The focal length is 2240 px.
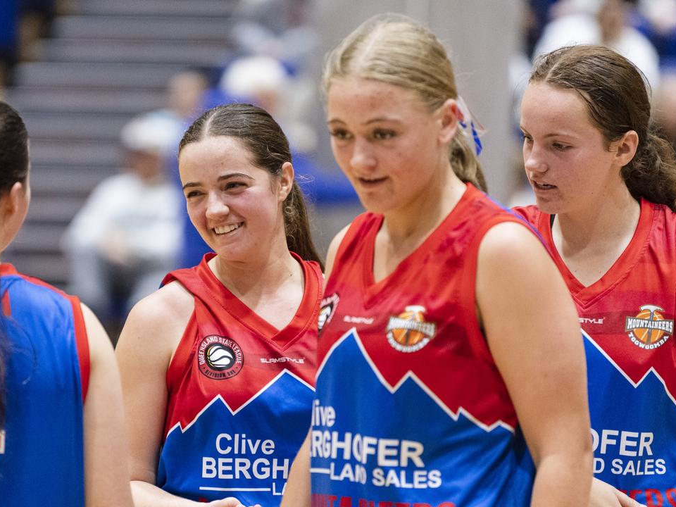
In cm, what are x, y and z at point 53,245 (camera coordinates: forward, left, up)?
(1707, 217, 6)

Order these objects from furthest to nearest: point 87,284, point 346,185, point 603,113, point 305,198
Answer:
point 87,284 > point 346,185 > point 305,198 > point 603,113

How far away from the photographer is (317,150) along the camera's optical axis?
12648 millimetres

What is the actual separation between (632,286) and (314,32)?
783 cm

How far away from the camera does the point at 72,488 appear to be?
422 cm

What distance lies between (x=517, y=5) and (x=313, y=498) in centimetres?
587

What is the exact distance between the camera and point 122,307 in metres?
13.9

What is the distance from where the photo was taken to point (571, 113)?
4786 millimetres

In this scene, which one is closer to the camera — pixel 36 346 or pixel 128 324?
pixel 36 346

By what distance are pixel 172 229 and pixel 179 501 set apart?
353 inches

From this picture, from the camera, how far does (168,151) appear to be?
1433cm

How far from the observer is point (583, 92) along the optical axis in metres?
4.79

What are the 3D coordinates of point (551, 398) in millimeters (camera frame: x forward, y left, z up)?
(3719, -353, -241)

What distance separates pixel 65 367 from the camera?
417 centimetres

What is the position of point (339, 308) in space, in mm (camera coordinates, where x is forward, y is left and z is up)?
(4204, -3, -102)

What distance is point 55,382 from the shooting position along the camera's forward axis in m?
4.15

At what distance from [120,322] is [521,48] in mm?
4828

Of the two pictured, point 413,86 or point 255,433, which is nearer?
point 413,86

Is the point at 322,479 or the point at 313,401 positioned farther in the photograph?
the point at 313,401

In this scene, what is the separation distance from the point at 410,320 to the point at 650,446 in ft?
3.66

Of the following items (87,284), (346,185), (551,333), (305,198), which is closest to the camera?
(551,333)

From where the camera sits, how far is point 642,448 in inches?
190

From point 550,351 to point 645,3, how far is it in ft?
47.2
